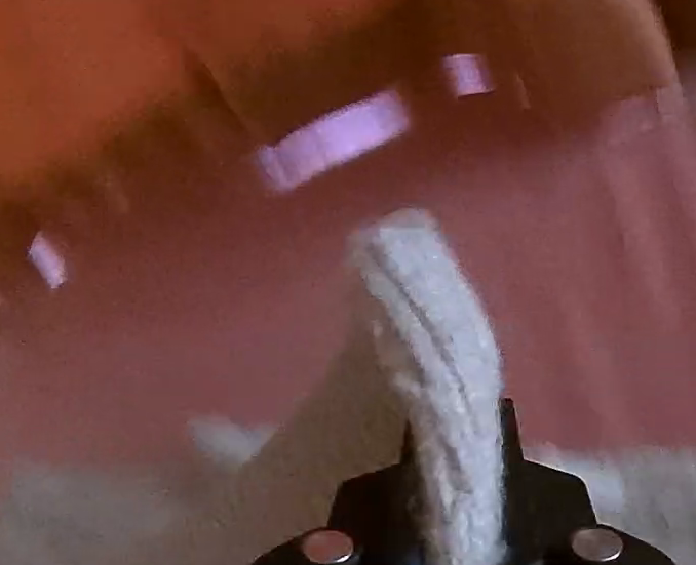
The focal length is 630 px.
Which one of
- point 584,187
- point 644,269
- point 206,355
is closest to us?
point 644,269

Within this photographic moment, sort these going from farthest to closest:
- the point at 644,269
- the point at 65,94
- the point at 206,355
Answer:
the point at 65,94, the point at 206,355, the point at 644,269

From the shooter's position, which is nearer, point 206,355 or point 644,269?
point 644,269

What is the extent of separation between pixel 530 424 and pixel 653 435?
0.041 metres

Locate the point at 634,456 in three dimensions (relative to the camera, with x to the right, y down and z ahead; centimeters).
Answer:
(8.2, 5.2, 16.8)

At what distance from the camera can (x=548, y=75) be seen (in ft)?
0.914

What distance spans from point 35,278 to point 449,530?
53.3cm

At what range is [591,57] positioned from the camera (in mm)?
262

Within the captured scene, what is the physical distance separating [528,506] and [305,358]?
0.194m

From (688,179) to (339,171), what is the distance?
205 mm

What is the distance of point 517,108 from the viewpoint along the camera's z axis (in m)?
0.327

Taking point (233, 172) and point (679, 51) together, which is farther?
point (233, 172)

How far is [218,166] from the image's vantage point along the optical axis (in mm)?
452

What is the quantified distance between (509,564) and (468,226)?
213mm

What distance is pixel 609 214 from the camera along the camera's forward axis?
0.241 meters

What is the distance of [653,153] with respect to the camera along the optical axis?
0.249m

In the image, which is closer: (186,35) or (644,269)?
(644,269)

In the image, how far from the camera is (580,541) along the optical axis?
7.8cm

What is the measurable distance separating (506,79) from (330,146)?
0.126 metres

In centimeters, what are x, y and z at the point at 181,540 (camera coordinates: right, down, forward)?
(-6.9, 10.1, 23.3)

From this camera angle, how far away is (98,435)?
0.321 metres

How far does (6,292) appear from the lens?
1.769 ft

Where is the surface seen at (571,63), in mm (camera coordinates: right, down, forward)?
(100, -102, 267)
